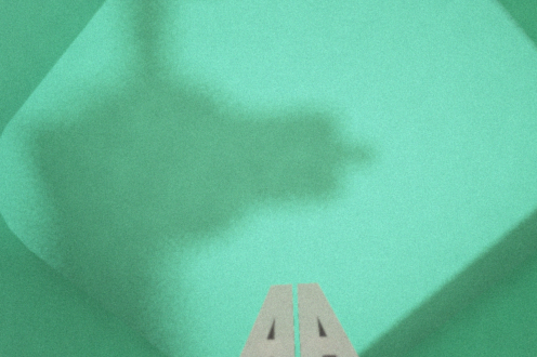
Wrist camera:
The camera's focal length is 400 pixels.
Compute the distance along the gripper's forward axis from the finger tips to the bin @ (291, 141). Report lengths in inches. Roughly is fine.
3 inches.
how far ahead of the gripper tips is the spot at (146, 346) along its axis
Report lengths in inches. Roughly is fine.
2 inches.
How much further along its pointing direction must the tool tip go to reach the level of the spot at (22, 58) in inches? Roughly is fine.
3 inches.
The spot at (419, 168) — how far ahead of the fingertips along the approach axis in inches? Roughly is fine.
3 inches.
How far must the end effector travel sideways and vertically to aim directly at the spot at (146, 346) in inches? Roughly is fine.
2 inches left and 4 inches down.
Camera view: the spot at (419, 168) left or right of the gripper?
Right.
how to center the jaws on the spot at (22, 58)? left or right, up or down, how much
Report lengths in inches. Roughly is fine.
3 inches left and 1 inch up.
